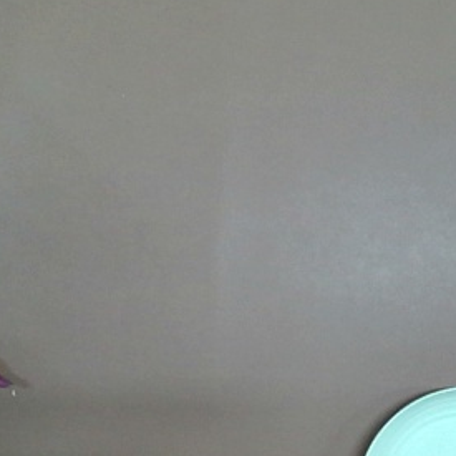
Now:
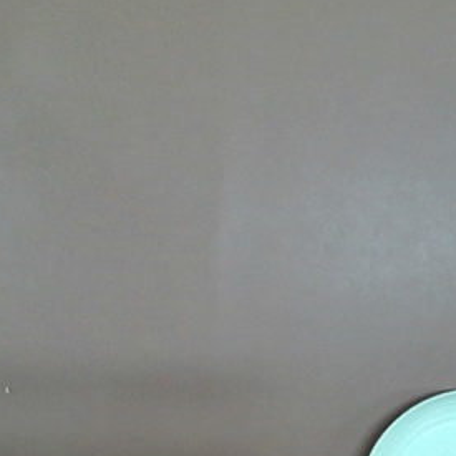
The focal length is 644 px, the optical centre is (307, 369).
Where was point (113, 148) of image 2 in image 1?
[116, 158]
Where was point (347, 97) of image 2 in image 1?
[341, 106]
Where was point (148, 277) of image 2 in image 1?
[150, 282]
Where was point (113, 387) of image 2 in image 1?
[117, 389]
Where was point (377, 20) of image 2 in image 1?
[368, 33]
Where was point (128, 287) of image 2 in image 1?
[131, 292]
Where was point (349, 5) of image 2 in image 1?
[341, 20]
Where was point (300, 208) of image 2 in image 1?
[297, 213]
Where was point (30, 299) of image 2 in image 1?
[36, 304]
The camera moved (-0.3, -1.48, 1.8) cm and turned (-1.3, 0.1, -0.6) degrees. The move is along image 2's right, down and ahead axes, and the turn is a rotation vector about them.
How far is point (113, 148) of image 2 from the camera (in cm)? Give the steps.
In image 1: (116, 158)
Lens distortion: small
Without the rotation = (116, 158) rotated by (1.3, -0.1, 0.6) degrees = (116, 140)
Disparity in y = 140 − 148 = -8 px, too small to triangulate
Depth ≈ 61.7 cm
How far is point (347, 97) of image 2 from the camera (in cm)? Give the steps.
In image 1: (341, 106)
Lens distortion: small
Without the rotation = (341, 106) rotated by (1.3, -0.1, 0.6) degrees = (343, 89)
Disparity in y = 89 − 97 = -8 px, too small to triangulate
Depth ≈ 61.4 cm
